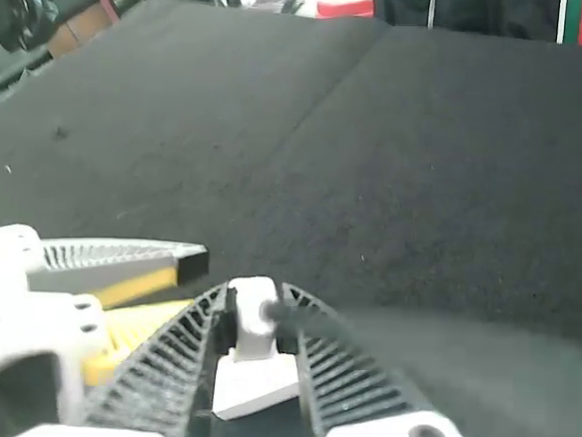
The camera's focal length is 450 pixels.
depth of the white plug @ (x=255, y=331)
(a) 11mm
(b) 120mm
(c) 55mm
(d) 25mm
(b) 120mm

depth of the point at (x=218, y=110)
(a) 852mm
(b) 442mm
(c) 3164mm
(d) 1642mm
(b) 442mm

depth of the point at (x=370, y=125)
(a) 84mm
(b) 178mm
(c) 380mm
(c) 380mm

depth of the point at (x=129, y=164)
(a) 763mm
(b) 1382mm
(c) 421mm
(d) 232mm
(c) 421mm

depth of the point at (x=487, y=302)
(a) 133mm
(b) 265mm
(b) 265mm

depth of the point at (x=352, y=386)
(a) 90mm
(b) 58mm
(a) 90mm

